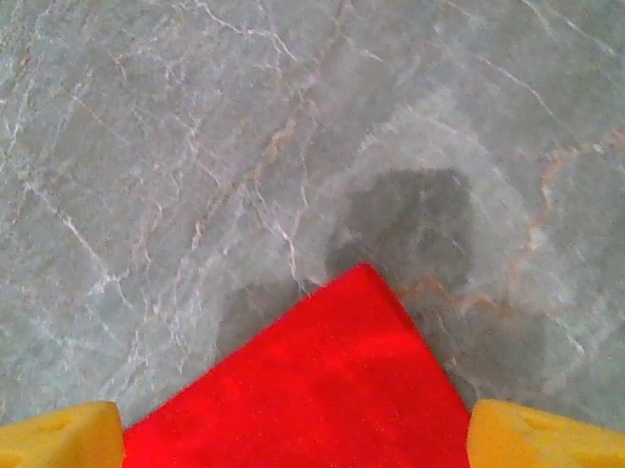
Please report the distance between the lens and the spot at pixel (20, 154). 0.136 m.
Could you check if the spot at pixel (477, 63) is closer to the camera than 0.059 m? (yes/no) No.
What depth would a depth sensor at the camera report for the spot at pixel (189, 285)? 0.128 m.
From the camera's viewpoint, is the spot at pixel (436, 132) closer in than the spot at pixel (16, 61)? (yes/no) Yes.
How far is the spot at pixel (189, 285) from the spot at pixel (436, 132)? 0.075 m.
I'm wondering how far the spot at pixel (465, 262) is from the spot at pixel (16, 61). 0.137 m.
